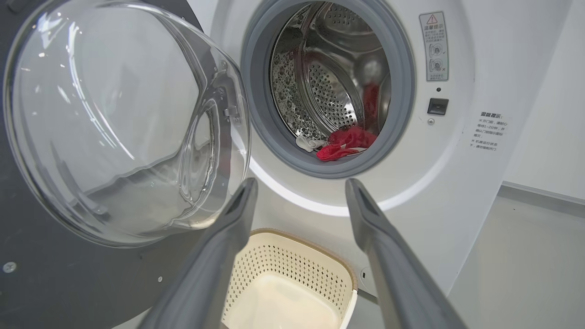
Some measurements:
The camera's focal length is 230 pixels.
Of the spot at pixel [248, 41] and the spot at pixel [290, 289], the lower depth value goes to the spot at pixel [248, 41].
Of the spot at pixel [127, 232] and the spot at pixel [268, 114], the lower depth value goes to the spot at pixel [127, 232].
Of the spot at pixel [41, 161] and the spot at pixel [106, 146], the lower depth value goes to the spot at pixel [41, 161].
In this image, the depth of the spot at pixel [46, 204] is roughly 0.149 metres.
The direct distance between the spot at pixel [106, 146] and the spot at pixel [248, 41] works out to 0.289 metres.
